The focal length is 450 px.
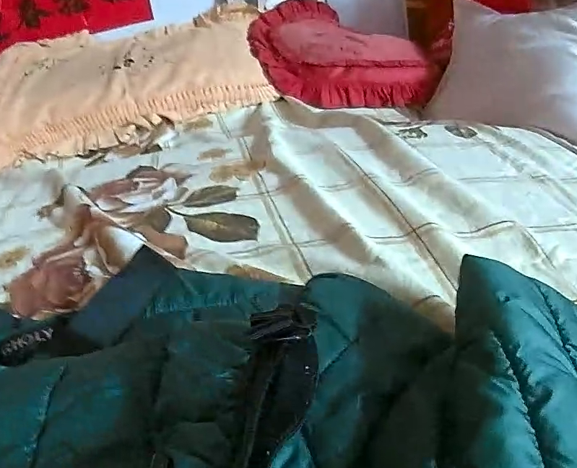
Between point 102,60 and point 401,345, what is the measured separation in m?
0.901

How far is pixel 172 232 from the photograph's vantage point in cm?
38.0

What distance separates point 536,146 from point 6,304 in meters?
0.645

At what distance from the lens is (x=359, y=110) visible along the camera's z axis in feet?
2.603

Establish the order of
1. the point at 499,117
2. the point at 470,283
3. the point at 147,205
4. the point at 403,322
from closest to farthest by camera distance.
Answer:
the point at 470,283, the point at 403,322, the point at 147,205, the point at 499,117

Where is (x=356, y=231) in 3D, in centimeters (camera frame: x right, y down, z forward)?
(5.2, -0.4, 34.1)

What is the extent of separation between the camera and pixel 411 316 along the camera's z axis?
22.7cm

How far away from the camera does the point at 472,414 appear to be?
0.464 ft

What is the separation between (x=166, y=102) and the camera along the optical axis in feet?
2.643

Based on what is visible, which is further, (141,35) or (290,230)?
(141,35)

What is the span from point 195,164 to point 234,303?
0.309m

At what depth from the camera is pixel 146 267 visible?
0.851 ft

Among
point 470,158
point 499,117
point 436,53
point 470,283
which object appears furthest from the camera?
point 436,53

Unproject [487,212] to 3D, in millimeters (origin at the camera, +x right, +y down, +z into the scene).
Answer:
(181, -29, 380)

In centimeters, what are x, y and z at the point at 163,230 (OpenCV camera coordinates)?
(-10.9, -0.5, 38.6)

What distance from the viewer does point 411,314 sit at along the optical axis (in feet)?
0.750

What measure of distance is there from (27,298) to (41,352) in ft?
0.406

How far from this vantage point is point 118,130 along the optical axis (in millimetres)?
801

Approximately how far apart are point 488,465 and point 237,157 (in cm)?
43.9

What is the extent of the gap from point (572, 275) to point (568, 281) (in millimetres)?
12

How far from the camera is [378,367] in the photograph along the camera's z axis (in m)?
0.191

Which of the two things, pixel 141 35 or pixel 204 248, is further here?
pixel 141 35

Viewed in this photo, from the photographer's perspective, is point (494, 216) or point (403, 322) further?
point (494, 216)
